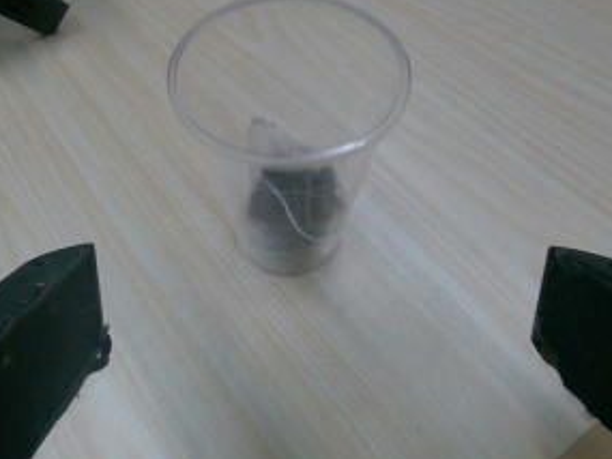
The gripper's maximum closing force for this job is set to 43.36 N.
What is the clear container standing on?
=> A pale wood-grain surface
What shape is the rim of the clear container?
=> Round
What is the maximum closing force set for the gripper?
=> 43.36 N
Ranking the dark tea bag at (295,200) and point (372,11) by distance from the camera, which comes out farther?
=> Point (372,11)
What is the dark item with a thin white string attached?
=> It is a tea bag.
